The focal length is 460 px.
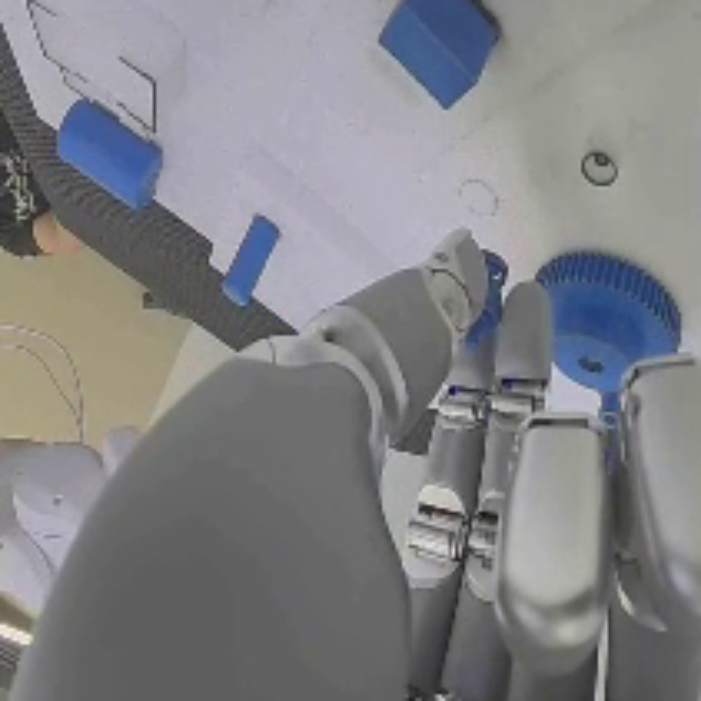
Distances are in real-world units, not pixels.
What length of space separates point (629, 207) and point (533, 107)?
1.49 inches

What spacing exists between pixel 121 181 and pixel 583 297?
24.6cm

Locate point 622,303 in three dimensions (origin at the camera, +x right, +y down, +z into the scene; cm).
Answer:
(9.1, -1.5, 13.7)

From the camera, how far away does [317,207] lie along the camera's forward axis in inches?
8.58

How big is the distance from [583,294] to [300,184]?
132 mm

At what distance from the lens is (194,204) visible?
1.005 feet

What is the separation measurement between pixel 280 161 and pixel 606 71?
0.149m

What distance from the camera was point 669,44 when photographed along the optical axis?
7.8 cm

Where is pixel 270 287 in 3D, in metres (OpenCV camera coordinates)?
(-0.059, -0.038, 0.334)

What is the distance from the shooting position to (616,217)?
4.97 inches

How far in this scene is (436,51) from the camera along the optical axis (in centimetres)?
9.0

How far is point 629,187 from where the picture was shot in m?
0.115

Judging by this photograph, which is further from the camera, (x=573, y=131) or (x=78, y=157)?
(x=78, y=157)

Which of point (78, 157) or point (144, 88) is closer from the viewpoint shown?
point (144, 88)

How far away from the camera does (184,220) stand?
0.345m

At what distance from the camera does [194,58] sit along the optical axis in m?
0.172

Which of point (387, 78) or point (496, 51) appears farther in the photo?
point (387, 78)
